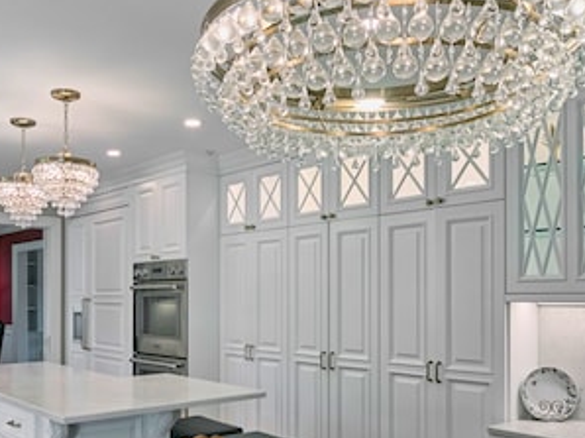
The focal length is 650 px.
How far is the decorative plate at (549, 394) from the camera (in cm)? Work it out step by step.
Opposite edges: (518, 393), (579, 393)
Real size ≈ 29.5 cm
Size in pixels = 579 - 518 = 61 px
Distance = focal length · real size / size in pixels = 650 · 29.5 / 61 = 314.3 cm
